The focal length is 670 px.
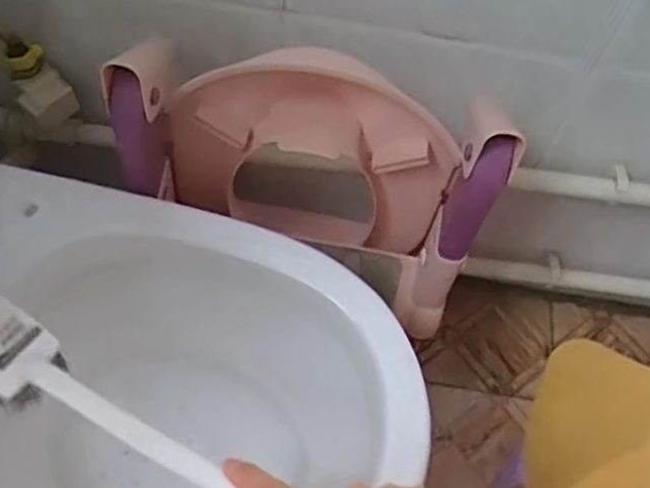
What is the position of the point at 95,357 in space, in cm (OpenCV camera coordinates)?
(-22.4, 11.1, 65.0)

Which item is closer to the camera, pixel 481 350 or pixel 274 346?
pixel 274 346

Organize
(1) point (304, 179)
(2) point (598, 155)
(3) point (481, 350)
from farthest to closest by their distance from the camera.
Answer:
(3) point (481, 350), (1) point (304, 179), (2) point (598, 155)

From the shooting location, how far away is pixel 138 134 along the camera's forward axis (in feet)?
1.798

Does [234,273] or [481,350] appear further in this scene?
[481,350]

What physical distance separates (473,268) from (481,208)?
1.051ft

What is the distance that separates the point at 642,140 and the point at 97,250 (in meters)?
0.557

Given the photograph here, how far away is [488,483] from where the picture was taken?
88.3 centimetres

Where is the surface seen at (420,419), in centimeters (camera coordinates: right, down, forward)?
(7.4, 13.7, 52.5)

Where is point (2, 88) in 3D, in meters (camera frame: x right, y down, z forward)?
(-0.372, -0.179, 0.764)

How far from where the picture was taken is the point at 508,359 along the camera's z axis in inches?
37.43

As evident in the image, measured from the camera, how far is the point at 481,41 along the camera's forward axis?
61.8 centimetres

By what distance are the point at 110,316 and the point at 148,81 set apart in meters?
0.243

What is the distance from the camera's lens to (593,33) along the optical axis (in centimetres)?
59.9

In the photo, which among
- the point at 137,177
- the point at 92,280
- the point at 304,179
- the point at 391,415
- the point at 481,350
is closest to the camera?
the point at 391,415

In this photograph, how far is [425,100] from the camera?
2.133 ft

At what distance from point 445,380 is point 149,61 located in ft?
2.019

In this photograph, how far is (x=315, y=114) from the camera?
0.624 meters

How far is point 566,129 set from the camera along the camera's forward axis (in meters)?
0.690

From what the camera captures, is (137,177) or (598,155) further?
(598,155)

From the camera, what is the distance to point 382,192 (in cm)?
67.5

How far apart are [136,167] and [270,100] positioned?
0.140m

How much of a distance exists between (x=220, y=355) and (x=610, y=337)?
609 millimetres
